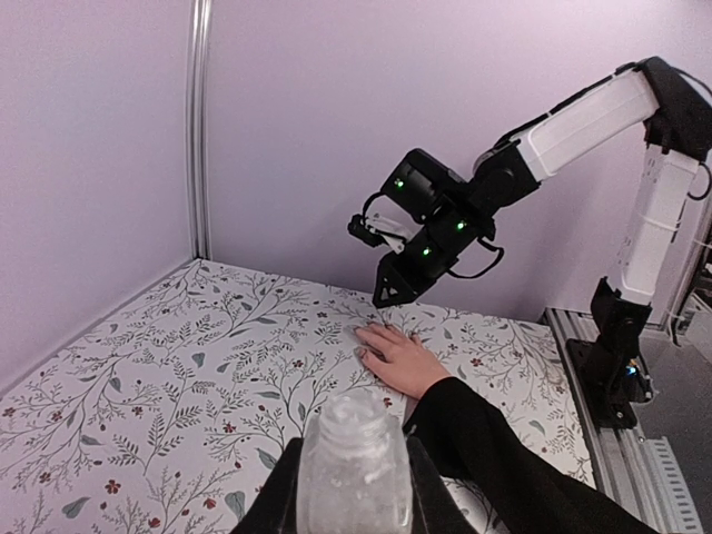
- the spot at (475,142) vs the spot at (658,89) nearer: the spot at (658,89)
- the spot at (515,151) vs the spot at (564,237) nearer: the spot at (515,151)
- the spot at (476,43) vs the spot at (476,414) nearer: the spot at (476,414)
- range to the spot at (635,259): 37.2 centimeters
